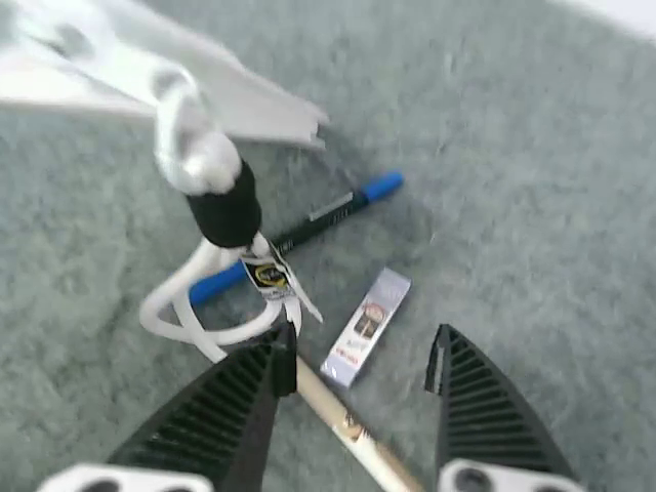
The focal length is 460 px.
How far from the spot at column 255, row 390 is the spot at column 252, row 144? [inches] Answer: Close to 9.0 in.
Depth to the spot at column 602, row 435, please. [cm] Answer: It's 21.9 cm away.
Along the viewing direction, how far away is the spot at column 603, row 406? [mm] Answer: Close to 224 mm.
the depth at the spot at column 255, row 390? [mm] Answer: It's roughly 102 mm from the lens.
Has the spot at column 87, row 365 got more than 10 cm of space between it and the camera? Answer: yes
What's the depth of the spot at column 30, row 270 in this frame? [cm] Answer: I'd say 24.6 cm.
